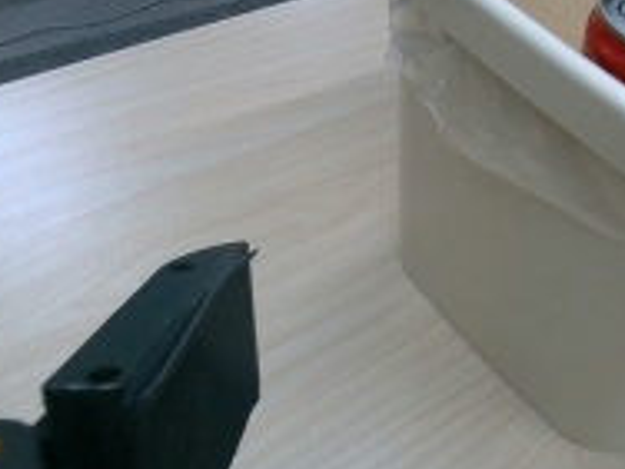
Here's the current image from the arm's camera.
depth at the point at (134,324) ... 80 millimeters
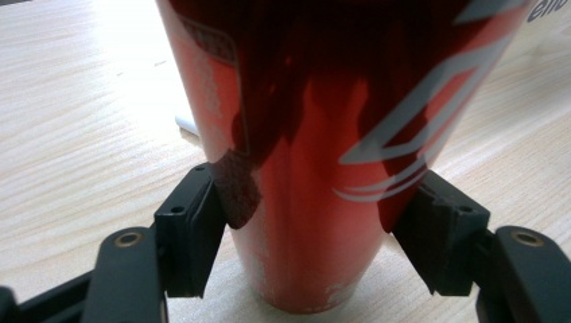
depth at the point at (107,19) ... 297 millimeters
